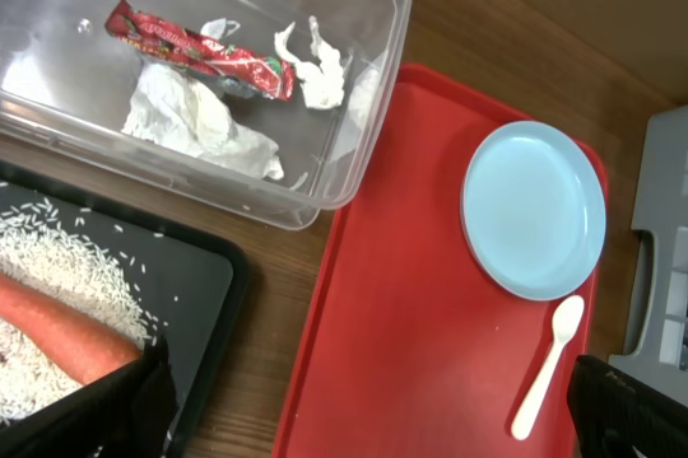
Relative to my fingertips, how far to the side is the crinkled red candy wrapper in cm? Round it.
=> left by 13
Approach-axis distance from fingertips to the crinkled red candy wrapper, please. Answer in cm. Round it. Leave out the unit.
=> 26
